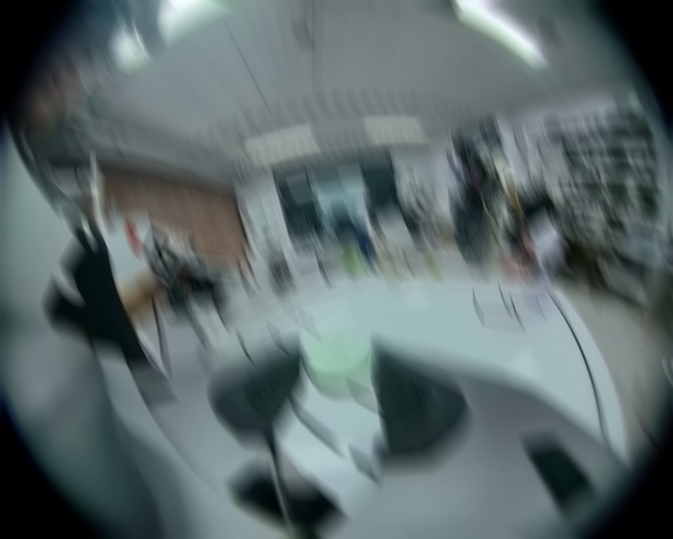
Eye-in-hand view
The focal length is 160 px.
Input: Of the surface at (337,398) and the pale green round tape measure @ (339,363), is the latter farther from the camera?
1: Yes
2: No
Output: 2
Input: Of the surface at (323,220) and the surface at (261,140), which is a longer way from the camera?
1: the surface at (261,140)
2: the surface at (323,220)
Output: 2
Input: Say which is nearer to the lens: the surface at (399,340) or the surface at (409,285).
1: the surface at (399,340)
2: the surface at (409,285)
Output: 1
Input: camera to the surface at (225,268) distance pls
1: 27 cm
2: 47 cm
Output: 1
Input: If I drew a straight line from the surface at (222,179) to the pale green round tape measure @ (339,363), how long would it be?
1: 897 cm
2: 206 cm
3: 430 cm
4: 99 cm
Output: 3
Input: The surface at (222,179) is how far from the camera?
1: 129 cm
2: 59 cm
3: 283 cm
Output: 3
